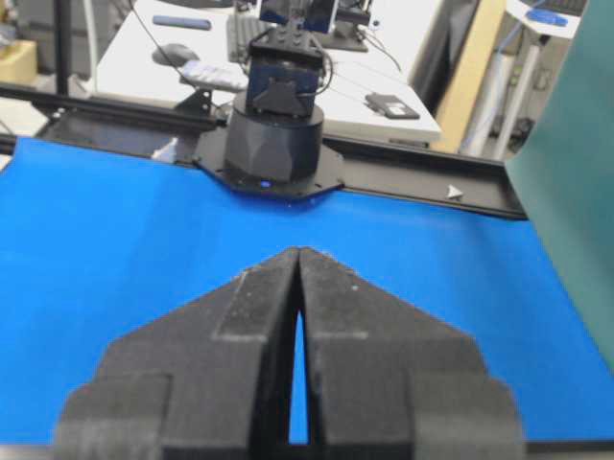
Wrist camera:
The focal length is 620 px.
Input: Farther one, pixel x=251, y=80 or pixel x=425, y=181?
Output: Pixel x=425, y=181
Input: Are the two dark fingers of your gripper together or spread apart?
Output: The two fingers are together, with their tips touching.
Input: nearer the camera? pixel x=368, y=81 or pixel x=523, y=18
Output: Pixel x=368, y=81
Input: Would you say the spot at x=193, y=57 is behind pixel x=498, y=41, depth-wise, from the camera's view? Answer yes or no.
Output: No
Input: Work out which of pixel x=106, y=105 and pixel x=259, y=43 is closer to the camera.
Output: Pixel x=259, y=43
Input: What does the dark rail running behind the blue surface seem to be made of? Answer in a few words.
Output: Dark metal
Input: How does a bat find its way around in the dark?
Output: Most bats use echolocation, making high-pitched calls and listening for the echoes.
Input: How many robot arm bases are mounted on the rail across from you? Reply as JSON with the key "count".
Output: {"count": 1}
